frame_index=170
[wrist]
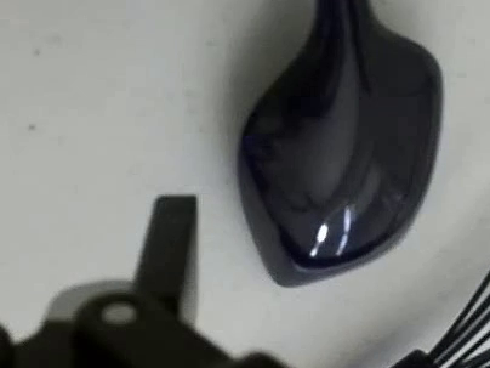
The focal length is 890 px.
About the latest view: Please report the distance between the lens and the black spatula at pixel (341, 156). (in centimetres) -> Around 20.8 centimetres.
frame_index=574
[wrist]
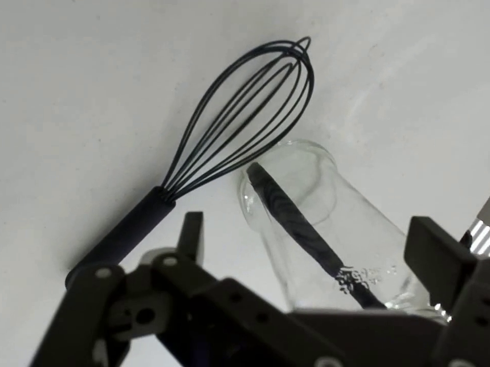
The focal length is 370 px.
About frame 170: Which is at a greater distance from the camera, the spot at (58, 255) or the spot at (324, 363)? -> My answer is the spot at (324, 363).
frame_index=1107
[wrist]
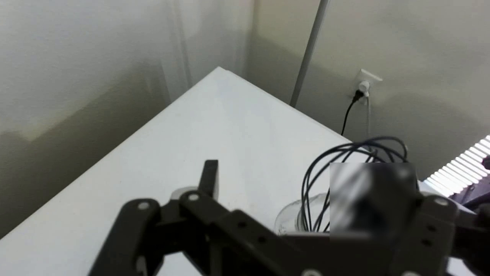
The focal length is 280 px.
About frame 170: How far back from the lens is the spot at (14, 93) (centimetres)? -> It's roughly 19.1 centimetres from the lens.
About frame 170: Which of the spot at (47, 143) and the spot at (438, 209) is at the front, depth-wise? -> The spot at (47, 143) is nearer.
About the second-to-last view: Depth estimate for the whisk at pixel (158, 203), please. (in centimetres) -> I'd estimate 28.2 centimetres.
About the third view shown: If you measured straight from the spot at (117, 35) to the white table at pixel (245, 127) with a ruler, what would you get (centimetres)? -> Around 34.5 centimetres, point to point.
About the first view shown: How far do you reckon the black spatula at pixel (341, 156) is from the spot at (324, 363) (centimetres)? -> Looks like 9.4 centimetres.
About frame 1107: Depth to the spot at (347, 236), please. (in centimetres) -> 9.7 centimetres, roughly.
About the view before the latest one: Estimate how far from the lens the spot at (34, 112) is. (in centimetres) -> 23.3 centimetres or so.
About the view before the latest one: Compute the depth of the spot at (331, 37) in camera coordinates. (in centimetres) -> Its depth is about 26.5 centimetres.
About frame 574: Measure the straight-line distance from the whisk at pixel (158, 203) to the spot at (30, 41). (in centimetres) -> I get 13.2 centimetres.
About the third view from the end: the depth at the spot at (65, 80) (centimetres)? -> Its depth is about 19.3 centimetres.
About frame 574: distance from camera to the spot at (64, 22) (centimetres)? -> Depth: 21.2 centimetres.
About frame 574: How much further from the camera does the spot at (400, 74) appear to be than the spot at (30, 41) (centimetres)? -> Close to 8.9 centimetres.
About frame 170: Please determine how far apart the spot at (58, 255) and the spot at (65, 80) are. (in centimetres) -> Looks like 4.9 centimetres.
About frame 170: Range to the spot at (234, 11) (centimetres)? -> The camera is 19.7 centimetres from the spot at (234, 11).
